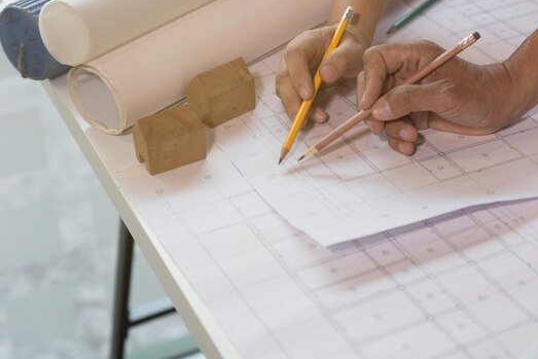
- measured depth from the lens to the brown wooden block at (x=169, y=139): 1.05 m
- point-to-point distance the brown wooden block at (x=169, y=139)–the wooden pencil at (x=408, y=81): 0.20 m
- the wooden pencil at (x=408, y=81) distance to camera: 1.10 m
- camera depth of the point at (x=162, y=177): 1.06 m
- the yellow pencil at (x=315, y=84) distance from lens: 1.12 m
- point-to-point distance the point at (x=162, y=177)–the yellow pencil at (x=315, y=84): 0.16 m
